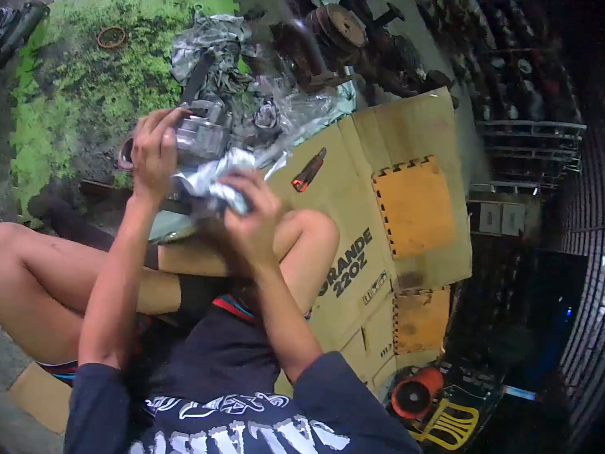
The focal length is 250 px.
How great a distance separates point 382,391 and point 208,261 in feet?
4.646

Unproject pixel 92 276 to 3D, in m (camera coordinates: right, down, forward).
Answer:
(-0.285, 0.070, 0.247)

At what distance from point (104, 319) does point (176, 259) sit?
20.1 centimetres

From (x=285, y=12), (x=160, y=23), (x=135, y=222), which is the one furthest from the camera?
(x=285, y=12)

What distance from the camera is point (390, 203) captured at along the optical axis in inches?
36.23

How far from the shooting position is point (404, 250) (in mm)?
997

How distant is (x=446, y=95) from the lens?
66.5 centimetres

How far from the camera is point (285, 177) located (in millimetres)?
625

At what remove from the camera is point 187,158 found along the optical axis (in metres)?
0.311

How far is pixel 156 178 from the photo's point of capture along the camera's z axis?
302 millimetres

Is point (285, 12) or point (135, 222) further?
point (285, 12)

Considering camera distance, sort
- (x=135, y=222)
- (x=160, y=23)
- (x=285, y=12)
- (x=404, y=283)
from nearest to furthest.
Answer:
(x=135, y=222) < (x=160, y=23) < (x=285, y=12) < (x=404, y=283)

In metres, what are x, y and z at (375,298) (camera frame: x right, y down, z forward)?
(0.308, 0.291, 0.969)

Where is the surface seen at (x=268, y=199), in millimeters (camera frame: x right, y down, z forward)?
(-45, -37, 329)

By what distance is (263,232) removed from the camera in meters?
0.334

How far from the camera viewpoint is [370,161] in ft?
2.758

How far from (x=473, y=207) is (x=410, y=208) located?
62.20 inches

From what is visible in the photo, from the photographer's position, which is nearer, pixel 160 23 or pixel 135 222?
pixel 135 222

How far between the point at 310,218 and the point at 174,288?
31.7 centimetres

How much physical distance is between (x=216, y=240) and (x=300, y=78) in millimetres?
466

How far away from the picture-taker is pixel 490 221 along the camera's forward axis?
6.085 ft

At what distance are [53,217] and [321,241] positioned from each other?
562 millimetres
